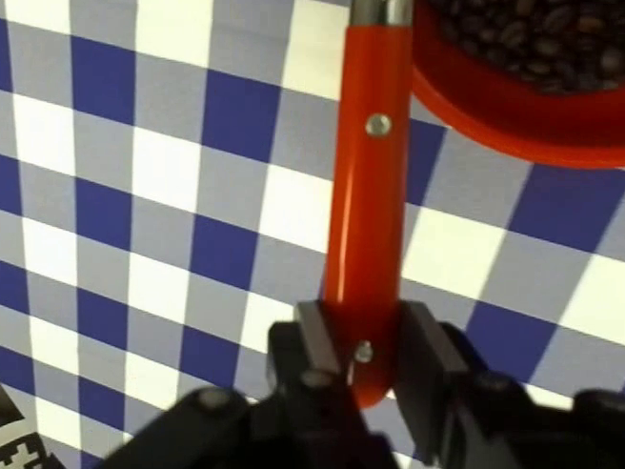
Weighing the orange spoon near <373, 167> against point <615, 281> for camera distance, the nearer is the orange spoon near <373, 167>.
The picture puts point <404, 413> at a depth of 16 centimeters.
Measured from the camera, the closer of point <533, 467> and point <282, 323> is point <533, 467>.
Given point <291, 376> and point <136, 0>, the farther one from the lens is point <136, 0>.
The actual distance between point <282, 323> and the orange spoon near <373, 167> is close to 4 centimeters.
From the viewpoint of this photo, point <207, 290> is 43 centimeters away.
